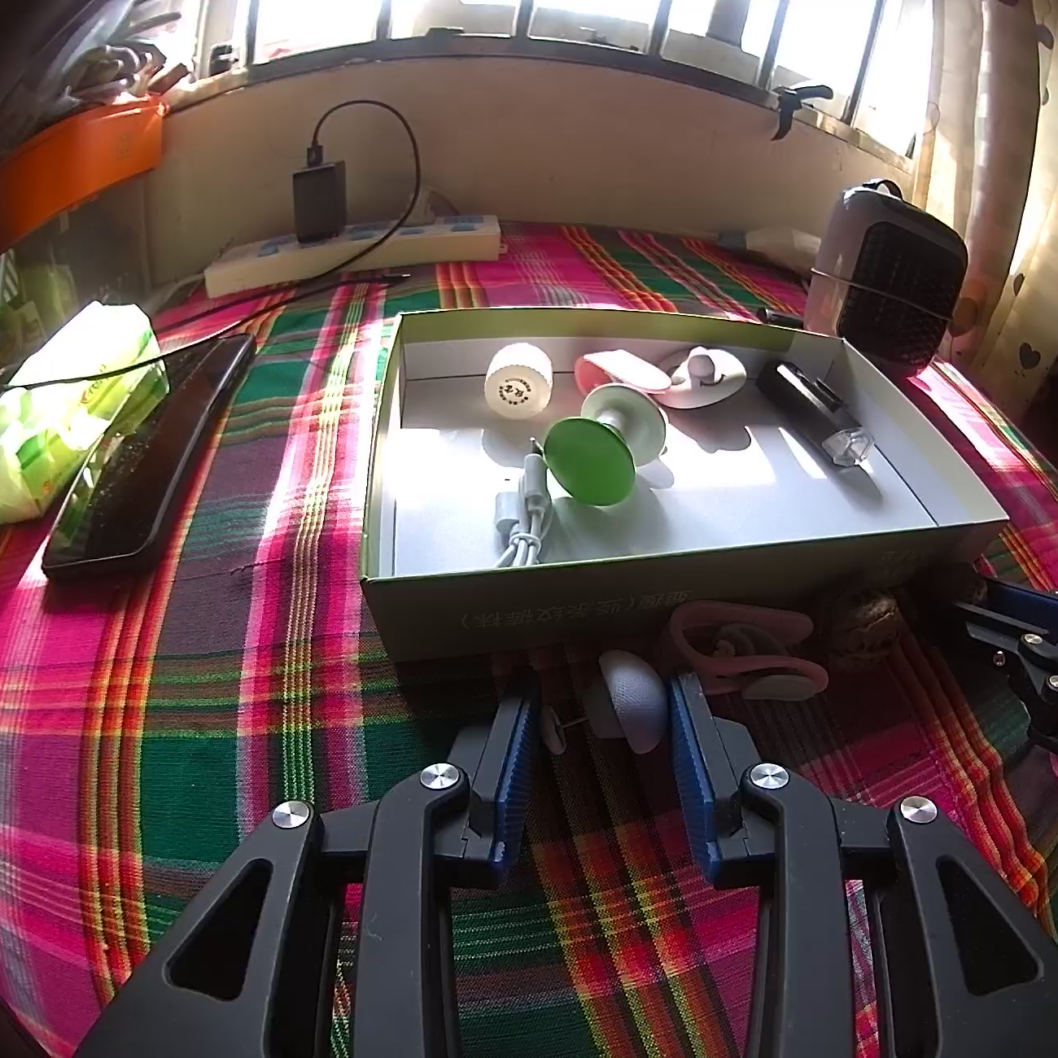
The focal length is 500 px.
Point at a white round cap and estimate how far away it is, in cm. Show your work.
Location: (518, 380)
Edge pixels: (485, 375), (553, 387)
Size in pixels = √((553 − 485)² + (387 − 375)²) = 69 px
True size ≈ 2.7 cm
Depth = focal length × true size ÷ size in pixels = 500 × 2.7 ÷ 69 = 19.6 cm
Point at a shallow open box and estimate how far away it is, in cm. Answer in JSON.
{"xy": [668, 587], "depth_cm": 12.7}
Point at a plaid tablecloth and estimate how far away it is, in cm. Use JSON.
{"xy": [194, 651], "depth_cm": 11.5}
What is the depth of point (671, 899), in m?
0.10
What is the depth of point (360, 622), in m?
0.13
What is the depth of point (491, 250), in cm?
33.8
